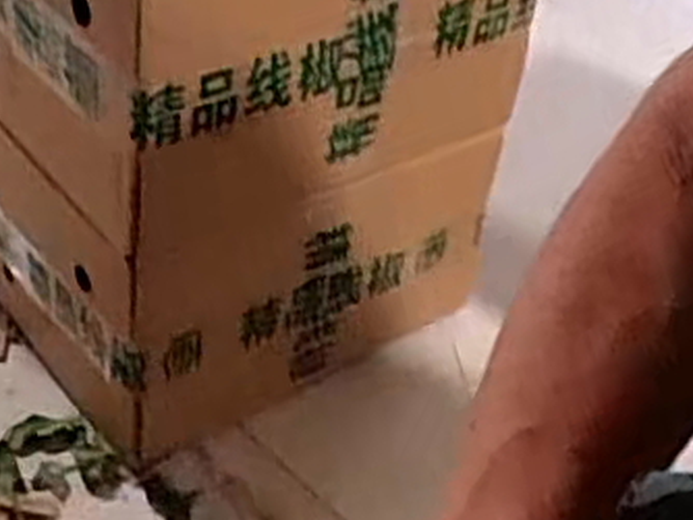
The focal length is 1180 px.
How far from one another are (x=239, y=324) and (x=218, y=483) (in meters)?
0.103

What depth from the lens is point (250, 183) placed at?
24.78 inches

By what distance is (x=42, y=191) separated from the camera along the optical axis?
0.663 meters

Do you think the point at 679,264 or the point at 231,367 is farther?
the point at 231,367

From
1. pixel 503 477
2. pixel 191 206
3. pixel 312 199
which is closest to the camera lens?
pixel 503 477

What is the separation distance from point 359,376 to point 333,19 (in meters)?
0.250

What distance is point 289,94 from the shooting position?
604 mm

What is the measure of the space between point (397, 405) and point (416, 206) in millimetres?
136

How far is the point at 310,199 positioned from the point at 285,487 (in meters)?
0.185

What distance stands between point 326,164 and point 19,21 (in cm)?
18.3

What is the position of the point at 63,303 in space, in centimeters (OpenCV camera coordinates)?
(-16.9, 2.6, 70.0)

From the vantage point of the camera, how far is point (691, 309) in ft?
1.192

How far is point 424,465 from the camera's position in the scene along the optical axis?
0.758 m

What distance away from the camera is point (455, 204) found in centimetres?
75.8

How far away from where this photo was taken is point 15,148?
670mm

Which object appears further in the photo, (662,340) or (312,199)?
(312,199)

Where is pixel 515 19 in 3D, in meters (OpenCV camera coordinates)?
(0.097, -0.138, 0.682)

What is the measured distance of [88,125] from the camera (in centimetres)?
58.8

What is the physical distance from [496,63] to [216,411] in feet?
0.875

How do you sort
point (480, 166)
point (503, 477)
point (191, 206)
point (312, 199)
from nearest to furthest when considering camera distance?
point (503, 477)
point (191, 206)
point (312, 199)
point (480, 166)

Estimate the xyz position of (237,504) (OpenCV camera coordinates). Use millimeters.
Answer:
(-66, 148, 715)

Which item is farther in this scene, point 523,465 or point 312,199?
point 312,199

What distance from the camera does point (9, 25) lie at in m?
0.607
